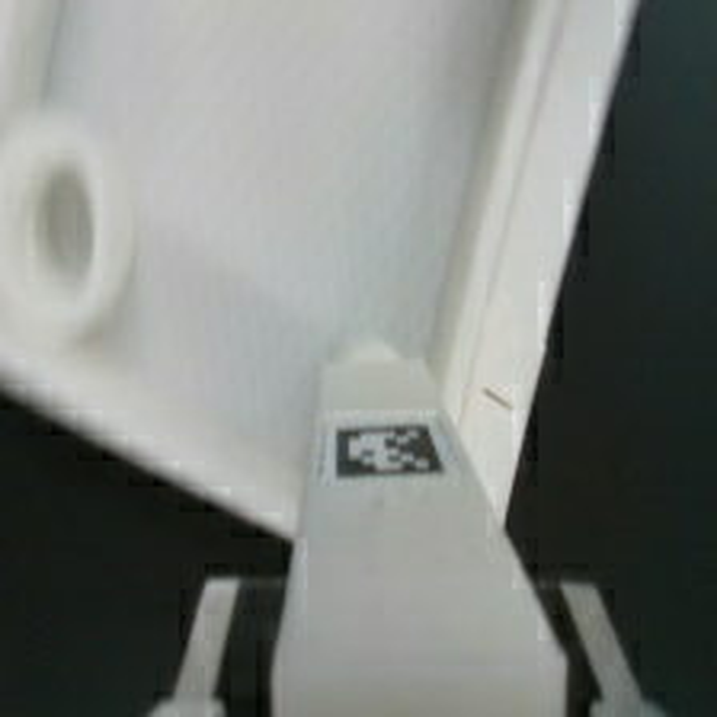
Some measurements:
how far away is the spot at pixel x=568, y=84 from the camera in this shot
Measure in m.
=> about 0.162 m
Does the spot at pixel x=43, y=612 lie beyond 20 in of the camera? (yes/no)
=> no
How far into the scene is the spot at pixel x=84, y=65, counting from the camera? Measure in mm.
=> about 166 mm
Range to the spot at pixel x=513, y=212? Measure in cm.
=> about 16.4 cm
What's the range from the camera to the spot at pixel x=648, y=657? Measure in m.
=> about 0.213 m
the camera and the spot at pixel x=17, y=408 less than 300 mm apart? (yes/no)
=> yes
